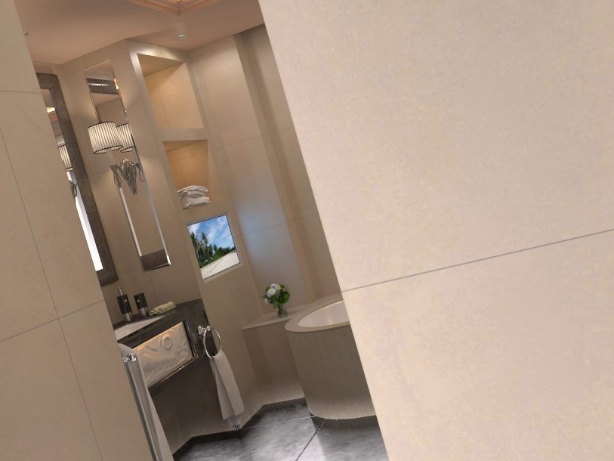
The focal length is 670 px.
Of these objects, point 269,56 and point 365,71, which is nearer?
point 365,71

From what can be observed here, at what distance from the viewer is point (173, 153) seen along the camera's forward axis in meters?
4.86

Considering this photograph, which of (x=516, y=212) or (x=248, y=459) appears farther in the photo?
(x=248, y=459)

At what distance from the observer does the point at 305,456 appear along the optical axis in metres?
3.47

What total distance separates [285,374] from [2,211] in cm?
299

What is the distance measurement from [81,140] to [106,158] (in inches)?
7.8

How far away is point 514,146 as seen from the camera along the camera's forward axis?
82 centimetres

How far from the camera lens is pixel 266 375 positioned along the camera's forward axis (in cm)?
454

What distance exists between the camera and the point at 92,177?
168 inches

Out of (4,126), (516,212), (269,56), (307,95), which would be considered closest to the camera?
(516,212)

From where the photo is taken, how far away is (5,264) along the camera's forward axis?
1.72m

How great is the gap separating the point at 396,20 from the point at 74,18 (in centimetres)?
308

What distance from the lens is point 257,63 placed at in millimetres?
4791

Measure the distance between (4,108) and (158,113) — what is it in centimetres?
307

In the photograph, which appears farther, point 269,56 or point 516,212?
point 269,56

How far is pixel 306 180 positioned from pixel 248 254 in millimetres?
678

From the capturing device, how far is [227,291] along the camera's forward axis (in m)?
4.49

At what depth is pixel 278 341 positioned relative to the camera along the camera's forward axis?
4471mm

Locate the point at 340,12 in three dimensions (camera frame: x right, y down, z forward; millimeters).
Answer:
(45, -285, 870)

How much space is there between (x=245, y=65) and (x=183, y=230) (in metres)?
1.34

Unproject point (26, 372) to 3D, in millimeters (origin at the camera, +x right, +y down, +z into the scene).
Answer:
(-694, 350, 1696)

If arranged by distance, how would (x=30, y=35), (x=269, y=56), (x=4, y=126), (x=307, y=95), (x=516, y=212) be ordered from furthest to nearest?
1. (x=269, y=56)
2. (x=30, y=35)
3. (x=4, y=126)
4. (x=307, y=95)
5. (x=516, y=212)

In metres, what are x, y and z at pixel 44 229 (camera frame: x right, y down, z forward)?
(-0.72, 0.00, 1.87)
